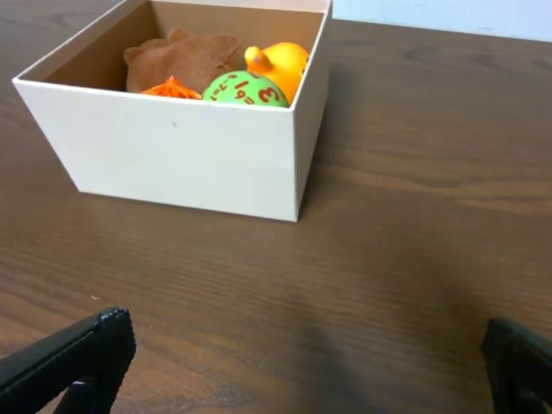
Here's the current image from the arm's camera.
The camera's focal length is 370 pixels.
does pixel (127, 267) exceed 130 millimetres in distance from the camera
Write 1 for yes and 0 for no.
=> 1
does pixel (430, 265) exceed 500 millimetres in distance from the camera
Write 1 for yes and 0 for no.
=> 0
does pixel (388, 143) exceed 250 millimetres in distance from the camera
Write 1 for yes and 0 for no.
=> 1
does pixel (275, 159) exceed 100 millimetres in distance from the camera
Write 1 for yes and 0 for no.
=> 1
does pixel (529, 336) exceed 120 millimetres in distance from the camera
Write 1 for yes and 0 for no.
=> 0
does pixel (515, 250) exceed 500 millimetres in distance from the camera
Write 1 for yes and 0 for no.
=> 0
